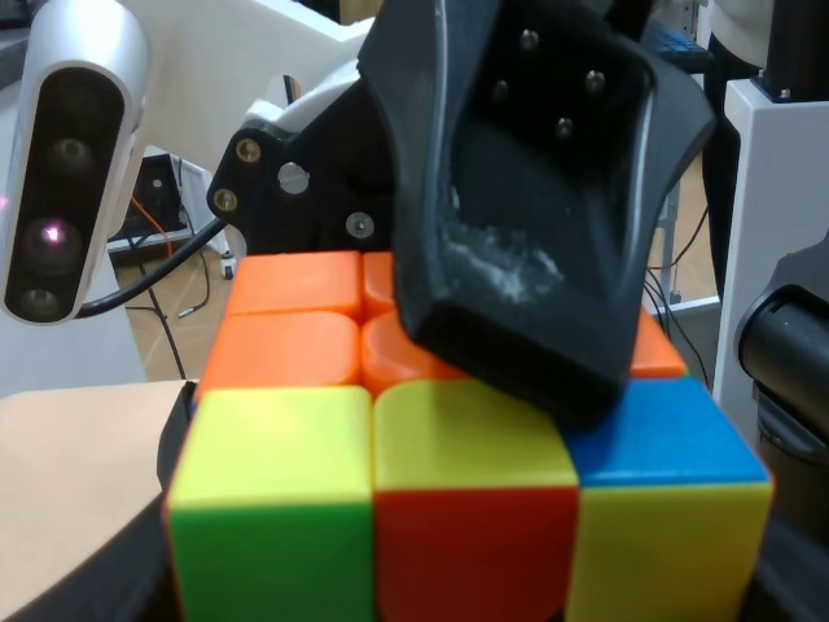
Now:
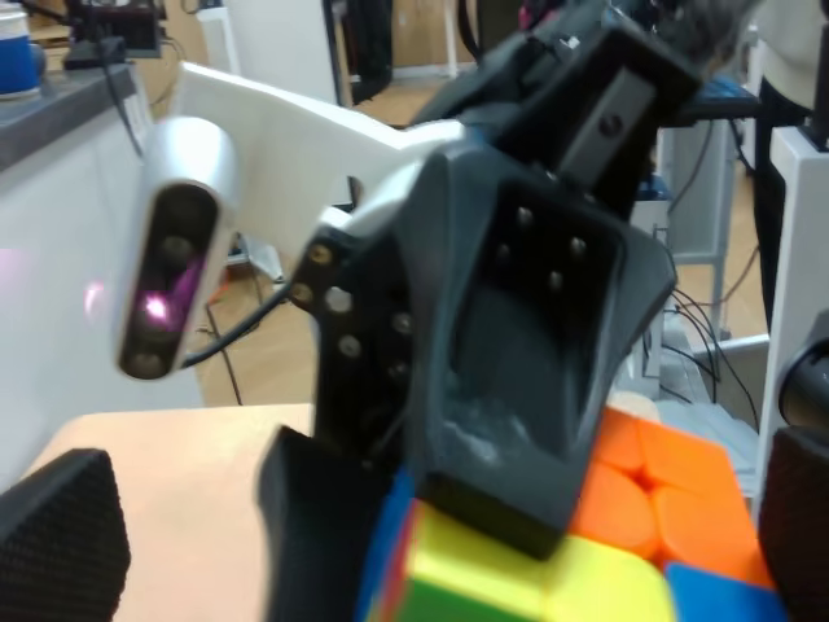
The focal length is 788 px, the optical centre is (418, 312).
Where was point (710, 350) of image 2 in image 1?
[660, 313]
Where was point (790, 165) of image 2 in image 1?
[745, 116]
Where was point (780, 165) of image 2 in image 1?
[734, 118]
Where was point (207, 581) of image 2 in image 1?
hidden
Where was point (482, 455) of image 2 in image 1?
moved
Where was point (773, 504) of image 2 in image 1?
on the gripper
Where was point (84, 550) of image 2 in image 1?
on the gripper
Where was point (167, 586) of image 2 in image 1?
hidden
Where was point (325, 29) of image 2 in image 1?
out of view
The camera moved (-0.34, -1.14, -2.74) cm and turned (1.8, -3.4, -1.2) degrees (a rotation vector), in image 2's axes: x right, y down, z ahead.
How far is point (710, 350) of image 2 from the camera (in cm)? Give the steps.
In image 1: (660, 313)
Lens distortion: small
With the camera's turn undone = (660, 313) rotated by (-1.8, 3.4, 1.2) degrees = (712, 344)
Parallax in y = 344 - 350 = -6 px, too small to triangulate
Estimated depth ~ 147.5 cm
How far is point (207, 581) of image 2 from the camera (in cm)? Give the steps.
In image 1: hidden, so can't triangulate
Estimated depth ~ 56.3 cm
